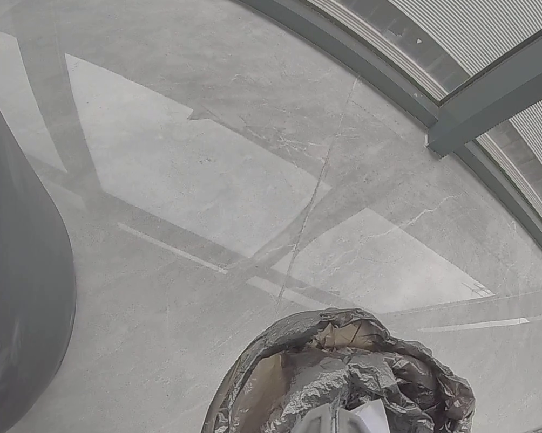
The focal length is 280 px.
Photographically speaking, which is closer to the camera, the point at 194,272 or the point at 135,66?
the point at 194,272

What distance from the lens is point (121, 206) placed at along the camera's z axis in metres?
0.384

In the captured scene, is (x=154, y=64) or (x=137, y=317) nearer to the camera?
(x=137, y=317)

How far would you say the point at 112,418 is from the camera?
0.274m

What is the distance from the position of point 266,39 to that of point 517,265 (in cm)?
104.4

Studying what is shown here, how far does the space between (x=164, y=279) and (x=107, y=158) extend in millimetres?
200

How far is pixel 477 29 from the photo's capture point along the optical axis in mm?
530

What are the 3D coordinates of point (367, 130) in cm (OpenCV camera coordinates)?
(22.1, -21.1, 63.3)

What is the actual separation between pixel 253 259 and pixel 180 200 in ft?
0.456

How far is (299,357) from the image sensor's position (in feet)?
0.513

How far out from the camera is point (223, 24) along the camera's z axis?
23.50 inches

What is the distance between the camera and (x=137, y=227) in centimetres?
38.1

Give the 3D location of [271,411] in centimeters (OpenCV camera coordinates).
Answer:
(-0.4, 10.9, 13.5)

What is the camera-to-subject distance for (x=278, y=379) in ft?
0.498

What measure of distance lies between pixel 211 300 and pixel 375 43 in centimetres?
77.3

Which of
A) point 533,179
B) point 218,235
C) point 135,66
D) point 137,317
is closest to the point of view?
point 137,317

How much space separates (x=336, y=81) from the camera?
0.661 metres

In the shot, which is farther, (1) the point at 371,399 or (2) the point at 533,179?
(2) the point at 533,179

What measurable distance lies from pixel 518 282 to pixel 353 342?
0.925m

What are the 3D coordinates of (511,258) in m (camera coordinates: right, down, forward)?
(0.805, 0.114, 0.715)

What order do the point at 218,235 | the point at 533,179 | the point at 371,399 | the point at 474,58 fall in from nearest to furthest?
the point at 371,399 → the point at 218,235 → the point at 474,58 → the point at 533,179

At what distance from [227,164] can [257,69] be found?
0.830ft

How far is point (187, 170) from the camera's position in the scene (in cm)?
43.7
